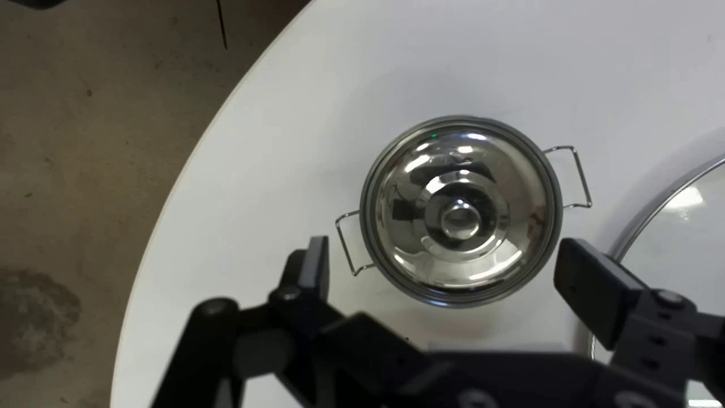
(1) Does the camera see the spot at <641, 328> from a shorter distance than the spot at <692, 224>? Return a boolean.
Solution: True
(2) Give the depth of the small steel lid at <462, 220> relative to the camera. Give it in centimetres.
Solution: About 20.2cm.
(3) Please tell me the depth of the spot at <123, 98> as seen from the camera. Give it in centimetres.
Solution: About 105.0cm.
